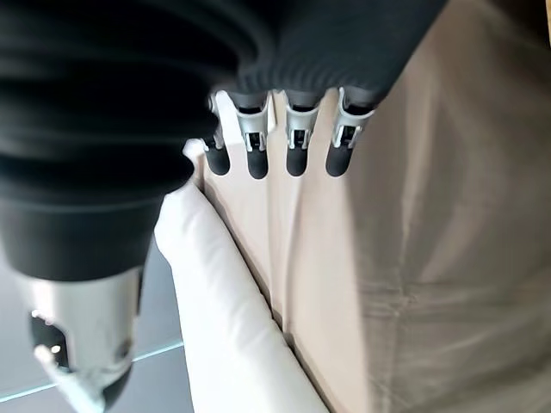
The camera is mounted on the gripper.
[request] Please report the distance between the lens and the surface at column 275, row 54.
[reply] Depth: 7.3 centimeters.
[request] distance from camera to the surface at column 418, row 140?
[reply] It's about 24.5 centimeters away.
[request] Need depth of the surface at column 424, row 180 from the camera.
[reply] Close to 25.0 centimeters.
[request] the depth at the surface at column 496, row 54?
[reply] About 25.0 centimeters from the camera.
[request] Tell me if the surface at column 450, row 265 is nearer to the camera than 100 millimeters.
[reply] No
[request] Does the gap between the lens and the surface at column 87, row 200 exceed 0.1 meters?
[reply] No
